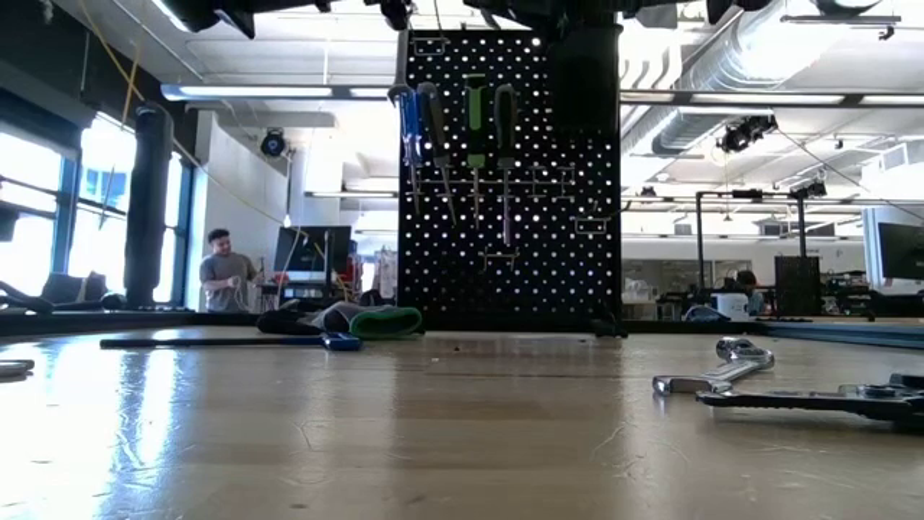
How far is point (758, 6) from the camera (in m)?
0.41
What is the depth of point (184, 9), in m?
0.39
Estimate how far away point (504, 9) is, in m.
0.40
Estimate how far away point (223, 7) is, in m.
0.38
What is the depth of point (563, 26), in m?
0.44
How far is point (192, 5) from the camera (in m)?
0.39
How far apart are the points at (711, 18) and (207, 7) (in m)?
0.42
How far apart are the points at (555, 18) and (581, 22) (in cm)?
4.7
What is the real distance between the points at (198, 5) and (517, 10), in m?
0.27
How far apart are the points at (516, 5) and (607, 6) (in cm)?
7.5
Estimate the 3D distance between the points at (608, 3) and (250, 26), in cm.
30.2
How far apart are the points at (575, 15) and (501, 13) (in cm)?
6.3
